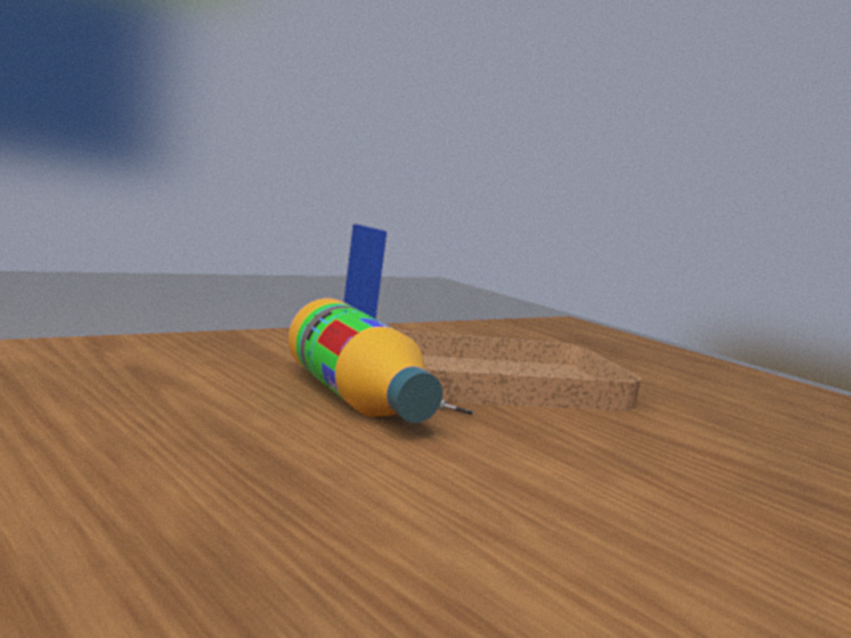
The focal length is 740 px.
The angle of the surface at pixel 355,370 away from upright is 12°.
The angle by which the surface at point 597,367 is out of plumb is 0°.
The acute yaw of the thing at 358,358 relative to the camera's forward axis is 32°.
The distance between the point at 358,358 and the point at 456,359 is 20.0 cm.
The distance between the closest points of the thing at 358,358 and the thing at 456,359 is 0.8 cm.
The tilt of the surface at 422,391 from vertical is 0°.
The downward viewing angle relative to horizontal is 11°.
